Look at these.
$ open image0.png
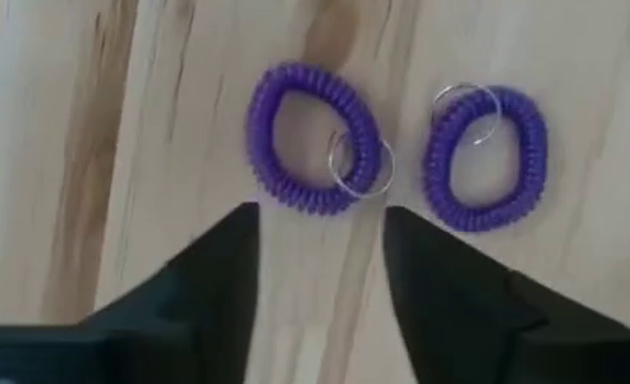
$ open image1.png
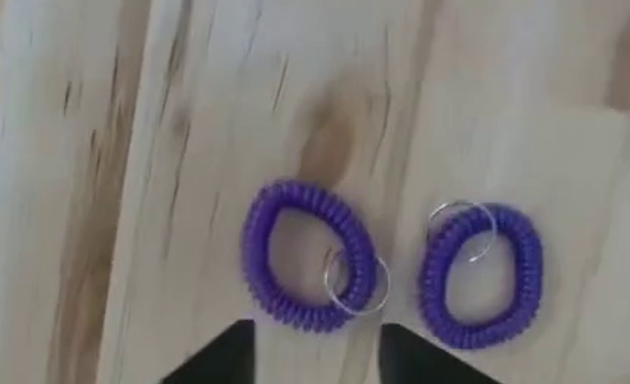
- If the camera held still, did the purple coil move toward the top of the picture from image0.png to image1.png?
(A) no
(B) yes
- A
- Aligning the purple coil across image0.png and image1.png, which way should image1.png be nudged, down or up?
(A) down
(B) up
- B
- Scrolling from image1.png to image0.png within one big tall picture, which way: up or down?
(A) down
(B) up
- A
